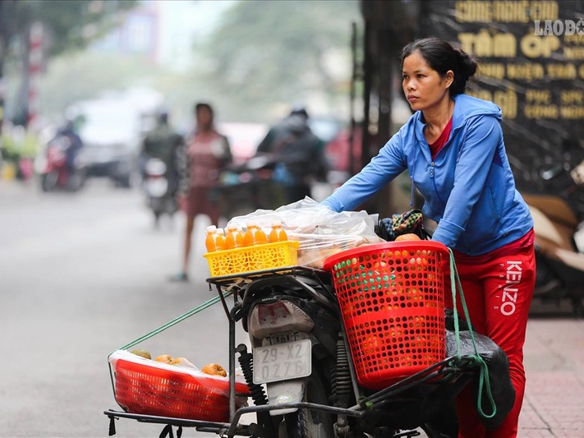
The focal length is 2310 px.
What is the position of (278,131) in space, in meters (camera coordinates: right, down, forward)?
(-0.16, -1.04, 27.75)

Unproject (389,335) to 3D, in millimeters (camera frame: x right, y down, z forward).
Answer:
(327, 390, 7730)

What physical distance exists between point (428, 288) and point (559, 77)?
1115 cm

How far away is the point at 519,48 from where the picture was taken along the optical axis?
61.3 ft

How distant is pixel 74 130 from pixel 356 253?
58.3 meters

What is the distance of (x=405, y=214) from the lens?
28.8ft

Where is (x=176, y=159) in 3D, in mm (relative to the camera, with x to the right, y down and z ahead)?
(-1878, -959, 37501)

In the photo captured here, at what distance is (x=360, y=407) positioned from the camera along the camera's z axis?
26.4 feet

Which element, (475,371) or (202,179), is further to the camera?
(202,179)

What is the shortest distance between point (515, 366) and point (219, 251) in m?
1.52

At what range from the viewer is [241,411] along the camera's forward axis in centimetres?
808

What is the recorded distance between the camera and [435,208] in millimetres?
9062

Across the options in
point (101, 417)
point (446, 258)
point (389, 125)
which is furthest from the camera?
point (389, 125)

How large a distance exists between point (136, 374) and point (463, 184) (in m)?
1.37

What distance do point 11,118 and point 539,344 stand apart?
6216 centimetres

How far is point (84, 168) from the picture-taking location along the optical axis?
64.9 metres

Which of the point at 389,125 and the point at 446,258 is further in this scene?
the point at 389,125

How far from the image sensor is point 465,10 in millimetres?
18546

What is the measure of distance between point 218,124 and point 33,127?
25.1ft

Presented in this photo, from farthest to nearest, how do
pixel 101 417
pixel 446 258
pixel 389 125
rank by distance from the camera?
1. pixel 389 125
2. pixel 101 417
3. pixel 446 258

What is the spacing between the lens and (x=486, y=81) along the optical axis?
18655mm

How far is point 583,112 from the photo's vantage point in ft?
61.5

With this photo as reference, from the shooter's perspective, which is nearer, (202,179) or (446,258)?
(446,258)
